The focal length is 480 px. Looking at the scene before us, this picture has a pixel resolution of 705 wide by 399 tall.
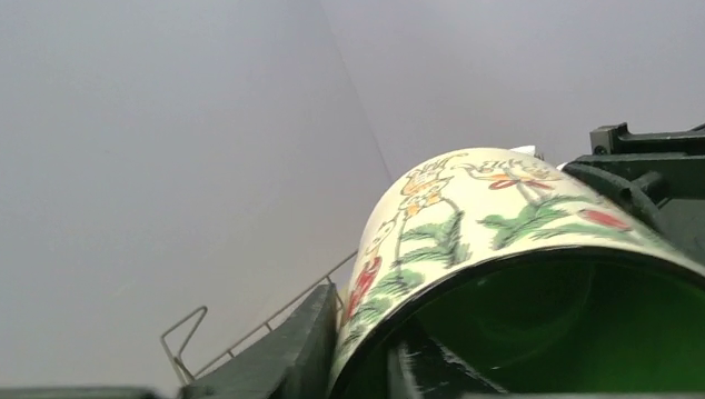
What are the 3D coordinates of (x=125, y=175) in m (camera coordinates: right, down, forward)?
(-0.292, -0.031, 0.637)

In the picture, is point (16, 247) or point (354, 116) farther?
point (354, 116)

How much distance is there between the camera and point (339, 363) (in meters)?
0.101

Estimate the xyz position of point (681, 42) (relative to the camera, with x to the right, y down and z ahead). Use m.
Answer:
(0.388, -0.185, 0.543)

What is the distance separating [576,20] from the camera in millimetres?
602

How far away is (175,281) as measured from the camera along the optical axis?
69.4 centimetres

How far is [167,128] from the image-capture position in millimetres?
674

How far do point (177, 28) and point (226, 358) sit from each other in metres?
0.494

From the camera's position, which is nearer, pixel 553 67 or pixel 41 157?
pixel 41 157

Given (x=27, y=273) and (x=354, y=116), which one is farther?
(x=354, y=116)

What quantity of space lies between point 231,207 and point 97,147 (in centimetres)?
20.5

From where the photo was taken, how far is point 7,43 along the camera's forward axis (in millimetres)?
548

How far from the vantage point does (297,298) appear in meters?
0.861

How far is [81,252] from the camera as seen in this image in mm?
606

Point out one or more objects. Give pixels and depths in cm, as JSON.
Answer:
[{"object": "mug", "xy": [484, 209], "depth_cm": 11.5}]

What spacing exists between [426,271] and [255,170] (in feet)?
2.307

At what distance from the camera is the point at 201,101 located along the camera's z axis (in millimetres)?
709

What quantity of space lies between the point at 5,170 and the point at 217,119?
269mm
